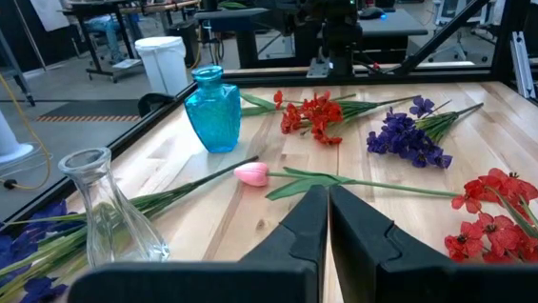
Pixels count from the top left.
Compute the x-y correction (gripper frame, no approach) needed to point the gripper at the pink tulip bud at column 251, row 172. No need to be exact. Left: 7 cm and down: 11 cm.
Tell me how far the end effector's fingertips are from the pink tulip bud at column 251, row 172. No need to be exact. 29 cm.
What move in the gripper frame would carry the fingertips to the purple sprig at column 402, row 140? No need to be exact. Right: 13 cm, down: 8 cm and forward: 30 cm.
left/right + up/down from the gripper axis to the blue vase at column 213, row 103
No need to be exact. Left: 13 cm and down: 4 cm.
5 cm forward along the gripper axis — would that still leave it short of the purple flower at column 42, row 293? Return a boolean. True
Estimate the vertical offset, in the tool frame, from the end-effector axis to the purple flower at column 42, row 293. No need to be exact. Down: 15 cm.
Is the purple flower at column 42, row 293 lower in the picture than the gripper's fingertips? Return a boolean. True.
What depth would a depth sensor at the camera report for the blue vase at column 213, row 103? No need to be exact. 44 cm.
